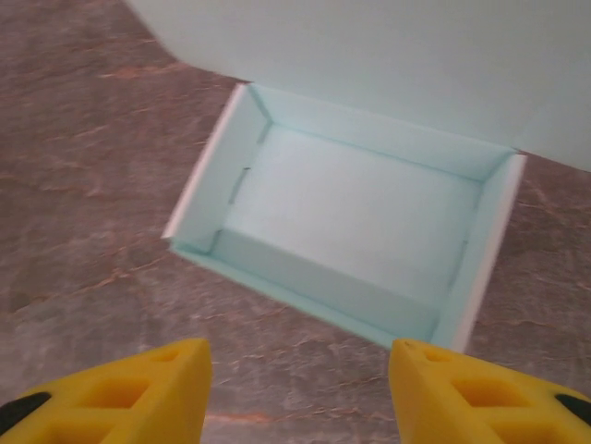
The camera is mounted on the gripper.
the point at <420, 423> distance from lens: 7 centimeters
viewer distance to the point at <3, 191>: 28 centimeters
the point at <373, 423> range from camera: 19 centimeters
further back: the point at <480, 70> or the point at <559, 272>: The point at <559, 272>
the point at <287, 117> camera range: 23 centimeters
distance camera to the point at <553, 292>: 18 centimeters
